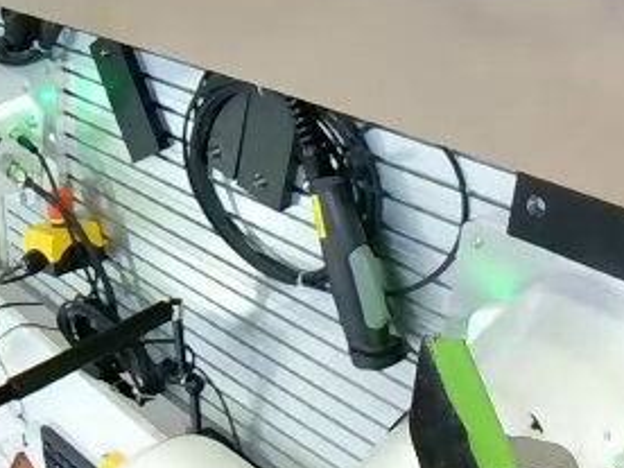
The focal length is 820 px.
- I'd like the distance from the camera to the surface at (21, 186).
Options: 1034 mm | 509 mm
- 1034 mm
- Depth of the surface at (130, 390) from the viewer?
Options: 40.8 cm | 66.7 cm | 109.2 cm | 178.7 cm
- 109.2 cm
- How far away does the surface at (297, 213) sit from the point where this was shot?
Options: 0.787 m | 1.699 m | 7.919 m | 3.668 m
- 0.787 m
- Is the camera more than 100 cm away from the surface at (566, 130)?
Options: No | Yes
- No
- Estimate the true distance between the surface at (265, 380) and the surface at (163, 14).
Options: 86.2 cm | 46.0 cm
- 46.0 cm
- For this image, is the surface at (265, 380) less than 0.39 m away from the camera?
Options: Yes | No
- No
